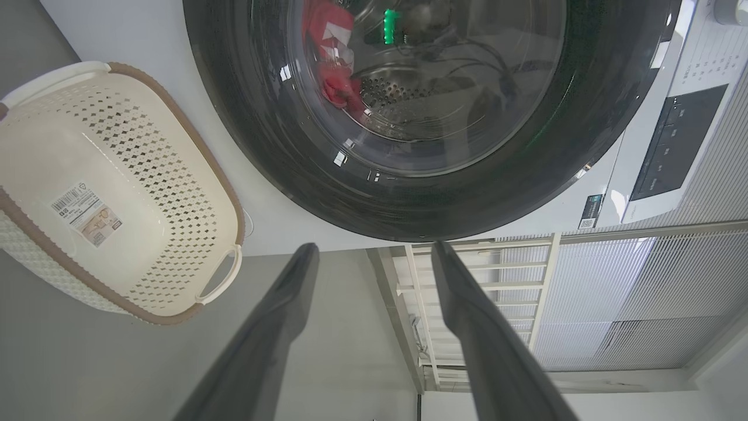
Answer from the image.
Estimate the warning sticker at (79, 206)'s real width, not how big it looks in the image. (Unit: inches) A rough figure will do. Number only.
2
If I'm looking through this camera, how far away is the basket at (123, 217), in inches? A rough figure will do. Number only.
17
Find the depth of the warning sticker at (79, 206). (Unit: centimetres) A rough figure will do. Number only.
38
